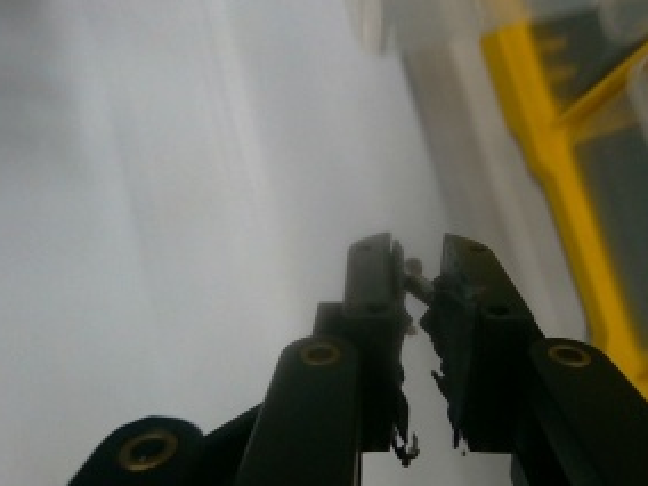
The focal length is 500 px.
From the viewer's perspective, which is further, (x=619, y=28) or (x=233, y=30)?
(x=233, y=30)

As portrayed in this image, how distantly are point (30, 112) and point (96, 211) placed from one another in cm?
5.9

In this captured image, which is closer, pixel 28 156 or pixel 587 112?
pixel 587 112

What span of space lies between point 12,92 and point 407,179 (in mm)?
197

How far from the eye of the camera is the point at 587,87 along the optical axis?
20.5cm

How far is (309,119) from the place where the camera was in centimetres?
25.3

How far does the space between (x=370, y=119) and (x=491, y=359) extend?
0.200m

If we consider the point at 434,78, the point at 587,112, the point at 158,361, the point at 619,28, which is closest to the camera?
the point at 619,28

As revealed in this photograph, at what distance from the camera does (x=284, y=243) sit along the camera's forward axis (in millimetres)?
243

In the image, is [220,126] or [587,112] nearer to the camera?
[587,112]

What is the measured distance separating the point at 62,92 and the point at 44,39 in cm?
2.9

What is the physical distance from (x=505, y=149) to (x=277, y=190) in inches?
4.68

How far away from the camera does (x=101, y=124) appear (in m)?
0.252

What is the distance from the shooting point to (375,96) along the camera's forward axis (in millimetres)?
255

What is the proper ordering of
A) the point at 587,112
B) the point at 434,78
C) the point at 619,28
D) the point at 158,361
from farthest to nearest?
the point at 434,78 → the point at 158,361 → the point at 587,112 → the point at 619,28

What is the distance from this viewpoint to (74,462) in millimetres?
228

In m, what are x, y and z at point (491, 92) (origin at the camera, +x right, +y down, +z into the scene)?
(0.089, -0.079, 0.256)

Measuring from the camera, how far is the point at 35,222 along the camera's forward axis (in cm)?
24.5

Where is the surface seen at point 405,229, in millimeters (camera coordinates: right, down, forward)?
(41, -7, 245)

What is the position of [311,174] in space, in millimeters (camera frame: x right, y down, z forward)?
(-5, -34, 249)

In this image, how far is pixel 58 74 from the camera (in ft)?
0.841

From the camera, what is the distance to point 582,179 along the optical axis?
0.222 meters

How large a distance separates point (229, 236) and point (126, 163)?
0.201 ft
